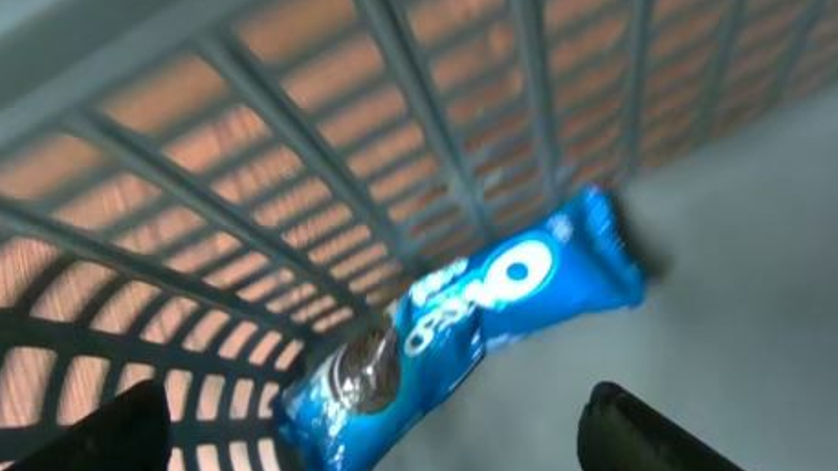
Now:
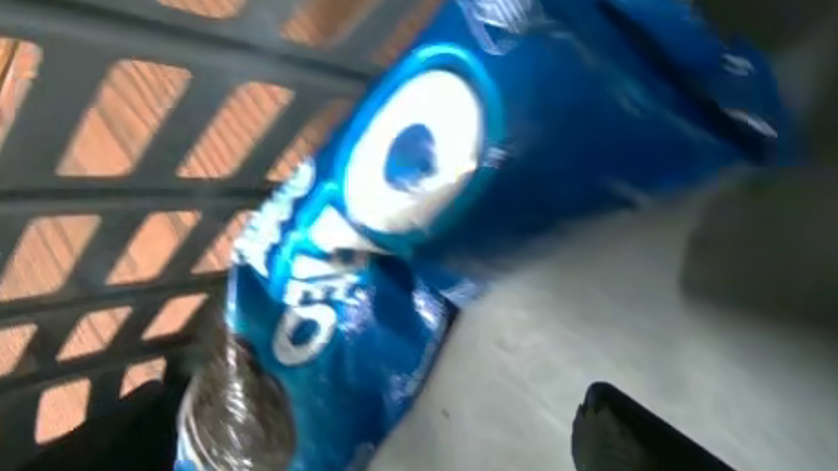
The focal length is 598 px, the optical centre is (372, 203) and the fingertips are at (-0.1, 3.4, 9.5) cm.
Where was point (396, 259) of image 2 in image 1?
[484, 313]
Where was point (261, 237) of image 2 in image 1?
[429, 286]
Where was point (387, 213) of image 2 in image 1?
[499, 290]
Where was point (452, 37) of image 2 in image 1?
[543, 231]
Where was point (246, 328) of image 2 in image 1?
[400, 328]
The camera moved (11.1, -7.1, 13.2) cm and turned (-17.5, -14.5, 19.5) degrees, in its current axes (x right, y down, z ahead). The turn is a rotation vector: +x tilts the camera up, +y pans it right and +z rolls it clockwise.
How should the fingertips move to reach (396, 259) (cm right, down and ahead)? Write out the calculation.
Same point in image 1: (484, 313)
Lens distortion: small
Without the rotation = (484, 313) rotated by (17.5, 14.5, -19.5) degrees = (652, 57)
Parallax in x = 652 - 396 = 256 px
Pixels from centre = 652 - 372 = 280 px
Depth = (focal length * move right - pixels from centre * move ahead) / parallax = (598 * 11.1 - 280 * 13.2) / 256 = (6637.8 - 3696) / 256 = 2941.8 / 256 = 11.5 cm
Right of the camera = (x - centre x) * depth / focal length = (396 - 372) * 11.5 / 598 = 0.5 cm
Down from the camera = (y - centre y) * depth / focal length = (259 - 203) * 11.5 / 598 = 1.1 cm
From the fingertips = (right, down, depth) - fingertips = (0.5, 1.1, 11.5) - (-0.1, 3.4, 9.5) = (0.6, -2.3, 2.0) cm
Would the fingertips close on that exact spot? no
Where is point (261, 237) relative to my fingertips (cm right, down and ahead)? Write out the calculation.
Same point in image 1: (429, 286)
Lens distortion: small
Without the rotation = (429, 286) rotated by (17.5, 14.5, -19.5) degrees = (583, 51)
Parallax in x = 583 - 261 = 322 px
Pixels from centre = 583 - 372 = 211 px
Depth = (focal length * move right - pixels from centre * move ahead) / parallax = (598 * 11.1 - 211 * 13.2) / 322 = (6637.8 - 2785.2) / 322 = 3852.6 / 322 = 12.0 cm
Right of the camera = (x - centre x) * depth / focal length = (261 - 372) * 12.0 / 598 = -2.2 cm
Down from the camera = (y - centre y) * depth / focal length = (237 - 203) * 12.0 / 598 = 0.7 cm
From the fingertips = (right, down, depth) - fingertips = (-2.2, 0.7, 12.0) - (-0.1, 3.4, 9.5) = (-2.1, -2.7, 2.5) cm
Would the fingertips close on that exact spot? no
